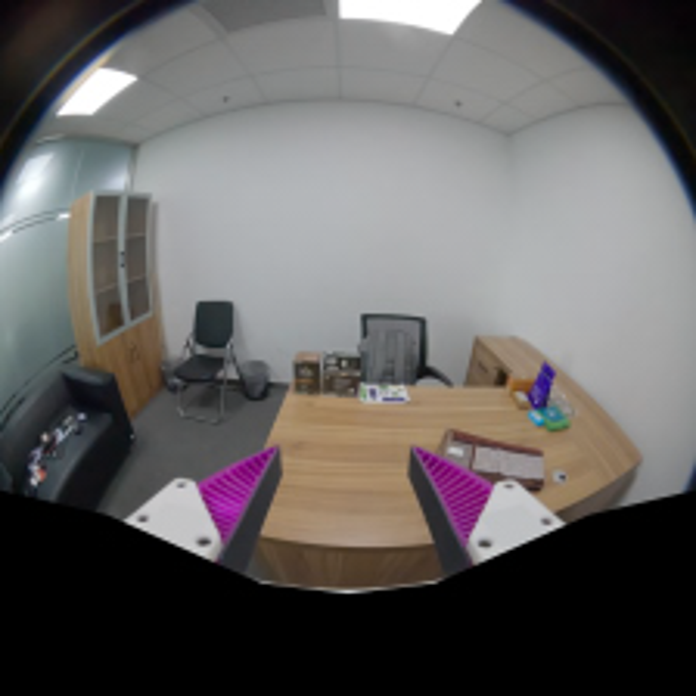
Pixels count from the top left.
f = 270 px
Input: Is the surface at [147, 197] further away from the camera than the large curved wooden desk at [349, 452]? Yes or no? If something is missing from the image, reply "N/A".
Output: Yes.
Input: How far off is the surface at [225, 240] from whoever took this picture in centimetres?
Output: Approx. 185 cm.
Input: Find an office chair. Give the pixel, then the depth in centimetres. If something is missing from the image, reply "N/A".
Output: [209, 343], 203 cm
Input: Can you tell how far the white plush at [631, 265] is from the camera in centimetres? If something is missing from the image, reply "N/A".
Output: N/A
